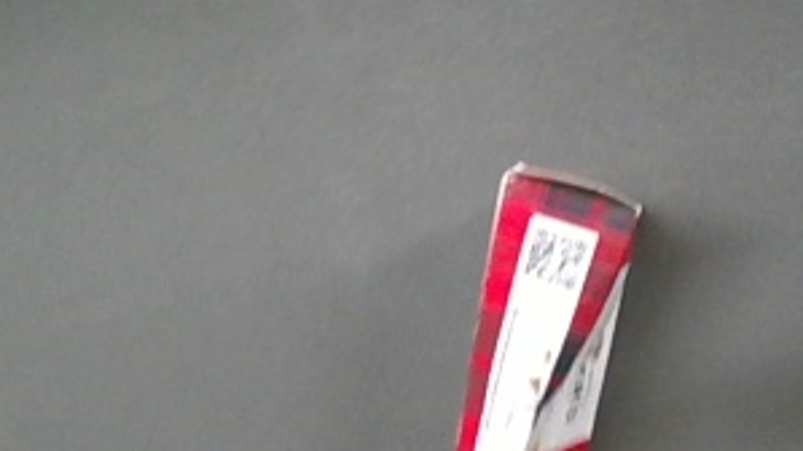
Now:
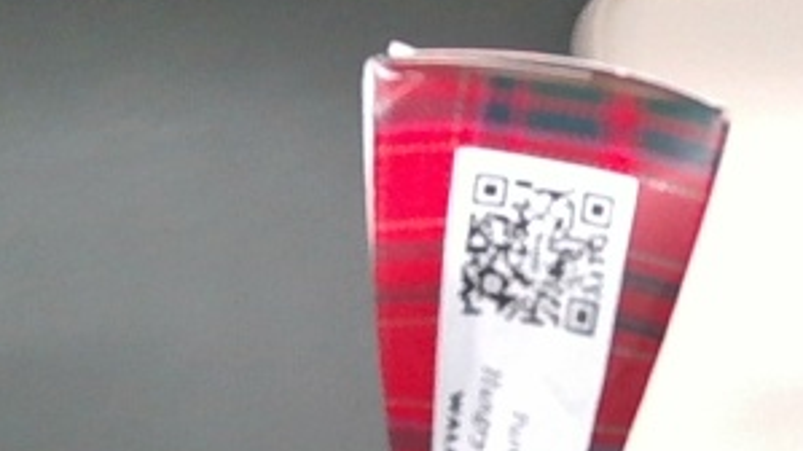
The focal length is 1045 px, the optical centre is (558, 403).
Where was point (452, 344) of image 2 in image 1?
moved
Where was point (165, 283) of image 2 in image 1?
out of view
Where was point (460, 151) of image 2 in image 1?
moved
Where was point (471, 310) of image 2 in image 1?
moved
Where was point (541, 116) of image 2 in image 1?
moved
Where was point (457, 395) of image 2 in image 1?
moved
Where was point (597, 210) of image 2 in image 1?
moved
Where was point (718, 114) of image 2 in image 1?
moved
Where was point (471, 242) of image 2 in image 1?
moved
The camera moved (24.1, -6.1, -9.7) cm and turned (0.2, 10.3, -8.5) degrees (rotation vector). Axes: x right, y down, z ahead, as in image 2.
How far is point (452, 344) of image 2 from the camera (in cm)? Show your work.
In image 1: it moved, so can't triangulate
Estimated depth ≈ 11.5 cm
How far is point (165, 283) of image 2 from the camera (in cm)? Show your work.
In image 1: out of view, so can't triangulate
Estimated depth ≈ 48.2 cm
